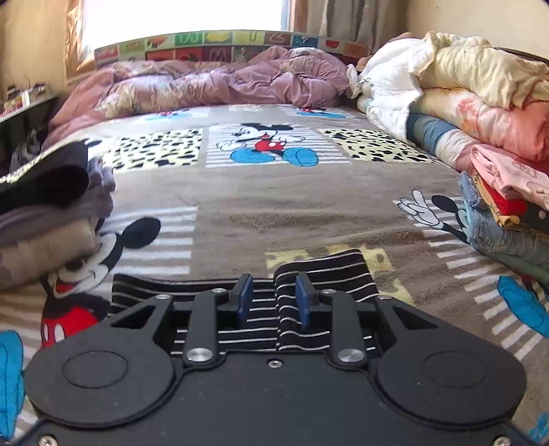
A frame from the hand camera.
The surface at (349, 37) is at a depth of 50.8 in.
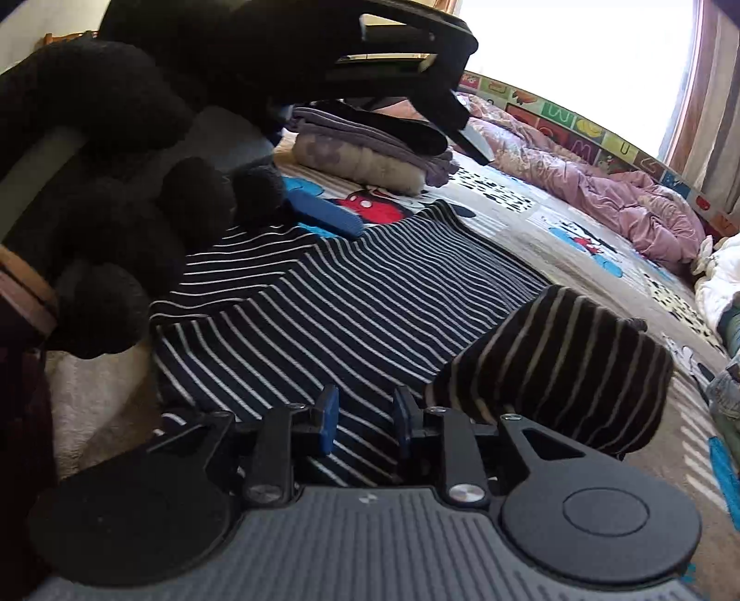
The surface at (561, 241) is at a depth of 23.0 in.
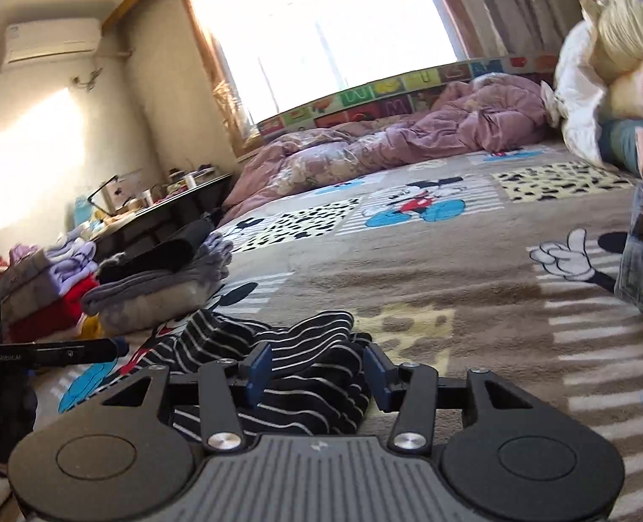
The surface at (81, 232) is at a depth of 54.4 in.
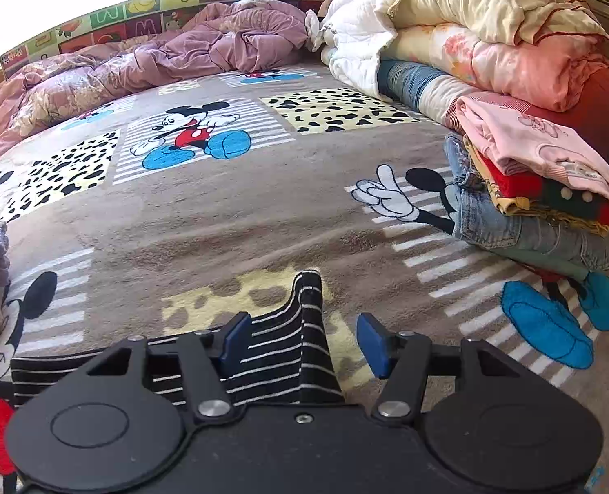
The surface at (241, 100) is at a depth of 26.5 in.
